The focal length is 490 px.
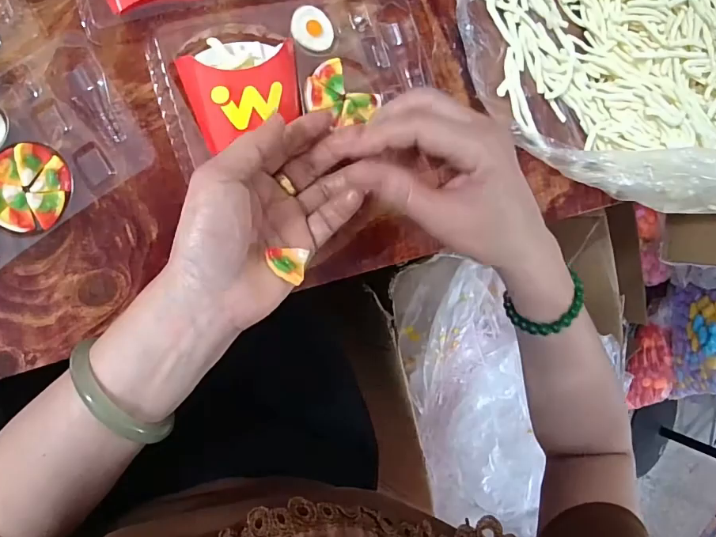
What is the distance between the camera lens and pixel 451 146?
243 millimetres

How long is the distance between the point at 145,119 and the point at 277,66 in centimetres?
9.3

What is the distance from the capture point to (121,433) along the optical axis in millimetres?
226

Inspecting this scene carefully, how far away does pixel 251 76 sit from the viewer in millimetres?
286

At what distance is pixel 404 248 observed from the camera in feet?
1.24

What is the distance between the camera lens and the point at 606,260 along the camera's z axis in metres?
0.78

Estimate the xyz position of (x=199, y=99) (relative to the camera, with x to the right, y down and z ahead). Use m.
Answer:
(-0.096, -0.110, 0.283)

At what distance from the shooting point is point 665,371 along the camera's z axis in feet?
4.16

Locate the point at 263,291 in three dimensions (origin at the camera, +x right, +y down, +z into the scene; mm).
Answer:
(-50, 12, 250)

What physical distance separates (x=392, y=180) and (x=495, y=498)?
21.88 inches

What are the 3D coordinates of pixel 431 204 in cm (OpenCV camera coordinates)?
(3.9, -3.4, 25.4)

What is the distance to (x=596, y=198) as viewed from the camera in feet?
1.57

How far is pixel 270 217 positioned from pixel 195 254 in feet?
0.20

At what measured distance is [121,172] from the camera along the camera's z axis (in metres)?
0.28

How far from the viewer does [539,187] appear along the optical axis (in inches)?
17.32
